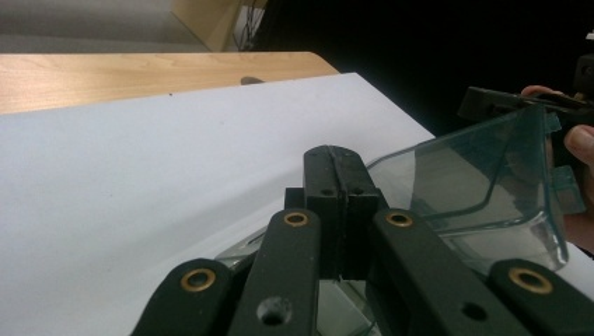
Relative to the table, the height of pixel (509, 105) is 14.2 cm.
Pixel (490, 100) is 13.8 cm above the table.
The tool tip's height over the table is 11.1 cm.
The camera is 18.1 cm above the table.
